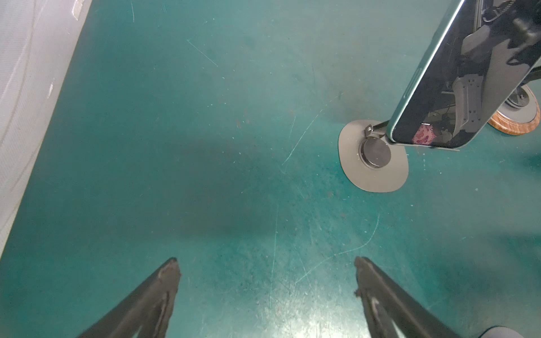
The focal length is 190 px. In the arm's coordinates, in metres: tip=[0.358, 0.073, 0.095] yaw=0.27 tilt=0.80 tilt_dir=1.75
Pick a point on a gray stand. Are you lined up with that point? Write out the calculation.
Gray stand: pixel (372, 160)
Going straight down, the gripper lands at: (257, 254)
Offset right in the picture ≈ 0.128 m
Offset up in the picture ≈ 0.088 m
Picture right, in the arm's axes = (cos(yaw), sin(yaw)) = (cos(0.27), sin(0.27)) = (0.964, 0.267)
Picture up, in the arm's axes = (-sin(yaw), cos(yaw)) = (-0.267, 0.964)
Move = offset right * picture right + offset up * picture up = 0.128 * (0.964, 0.267) + 0.088 * (-0.267, 0.964) = (0.100, 0.119) m
New position = tip + move = (0.358, 0.073) + (0.100, 0.119) = (0.458, 0.192) m
Length of the move = sqrt(0.100^2 + 0.119^2) = 0.155 m
Lined up (within 0.02 m)? 0.155 >= 0.02, so no
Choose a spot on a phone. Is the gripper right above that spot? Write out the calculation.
Phone: pixel (483, 52)
Going straight down, the gripper lands at: (257, 254)
Offset right in the picture ≈ 0.136 m
Offset up in the picture ≈ 0.116 m
Picture right, in the arm's axes = (cos(yaw), sin(yaw)) = (cos(0.27), sin(0.27)) = (0.964, 0.267)
Picture up, in the arm's axes = (-sin(yaw), cos(yaw)) = (-0.267, 0.964)
Move = offset right * picture right + offset up * picture up = 0.136 * (0.964, 0.267) + 0.116 * (-0.267, 0.964) = (0.100, 0.148) m
New position = tip + move = (0.358, 0.073) + (0.100, 0.148) = (0.458, 0.221) m
Length of the move = sqrt(0.100^2 + 0.148^2) = 0.179 m
Lined up (within 0.02 m)? 0.179 >= 0.02, so no
